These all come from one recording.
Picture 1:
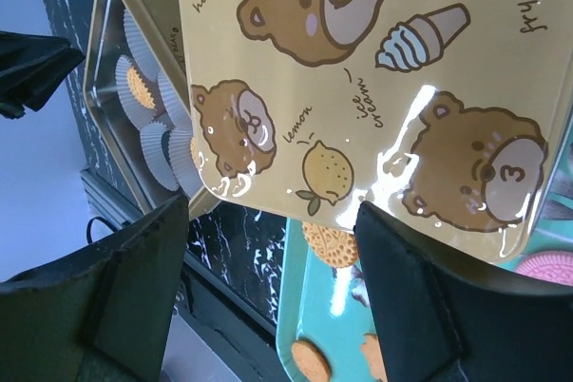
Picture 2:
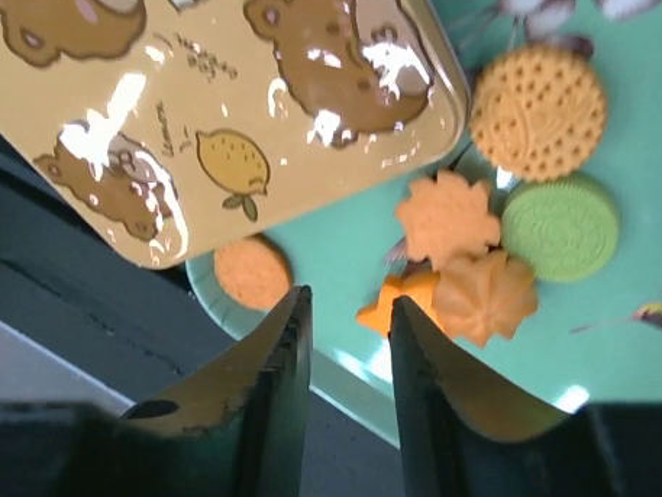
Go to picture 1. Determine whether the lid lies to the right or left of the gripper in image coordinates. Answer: right
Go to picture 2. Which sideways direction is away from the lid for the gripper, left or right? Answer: right
